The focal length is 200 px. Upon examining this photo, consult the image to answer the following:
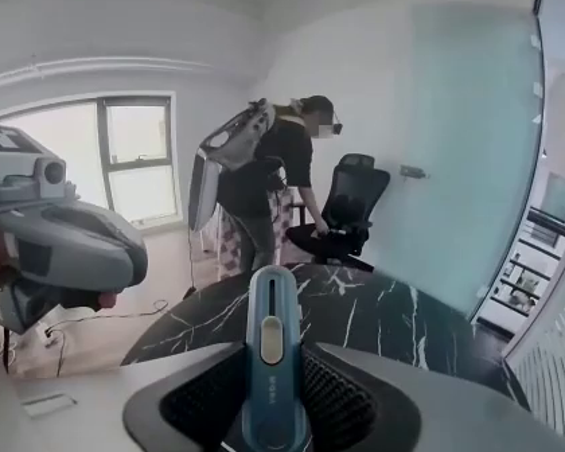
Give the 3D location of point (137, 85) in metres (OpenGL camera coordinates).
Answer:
(-1.817, 1.846, -2.033)

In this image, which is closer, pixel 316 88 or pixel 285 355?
pixel 285 355

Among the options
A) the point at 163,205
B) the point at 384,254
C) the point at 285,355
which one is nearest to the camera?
the point at 285,355

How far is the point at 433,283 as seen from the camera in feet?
4.47

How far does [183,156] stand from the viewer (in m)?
2.74

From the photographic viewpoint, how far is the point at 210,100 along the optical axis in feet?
8.63

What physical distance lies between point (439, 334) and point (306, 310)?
32.7cm

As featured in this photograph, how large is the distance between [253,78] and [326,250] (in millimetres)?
2561

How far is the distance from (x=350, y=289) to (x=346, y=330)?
0.15 m

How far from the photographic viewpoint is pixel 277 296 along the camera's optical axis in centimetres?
11.1

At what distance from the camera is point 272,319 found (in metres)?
0.10

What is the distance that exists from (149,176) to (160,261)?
1.36 meters

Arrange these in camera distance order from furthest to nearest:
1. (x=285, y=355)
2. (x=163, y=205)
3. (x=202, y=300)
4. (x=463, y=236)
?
(x=163, y=205) > (x=463, y=236) > (x=202, y=300) > (x=285, y=355)

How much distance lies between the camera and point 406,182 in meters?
1.43

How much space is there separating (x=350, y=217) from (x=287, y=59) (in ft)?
6.50

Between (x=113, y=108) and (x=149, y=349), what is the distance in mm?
3190

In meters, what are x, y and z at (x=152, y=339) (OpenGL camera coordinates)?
(-0.265, -0.225, -0.332)

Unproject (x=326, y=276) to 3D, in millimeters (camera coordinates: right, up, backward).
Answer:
(130, -148, -583)

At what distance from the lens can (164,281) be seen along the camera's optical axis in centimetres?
181.6

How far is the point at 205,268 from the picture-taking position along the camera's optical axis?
2.06 m

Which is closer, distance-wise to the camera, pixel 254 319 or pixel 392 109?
pixel 254 319

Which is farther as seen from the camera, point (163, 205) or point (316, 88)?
point (163, 205)

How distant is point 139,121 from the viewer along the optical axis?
2342mm
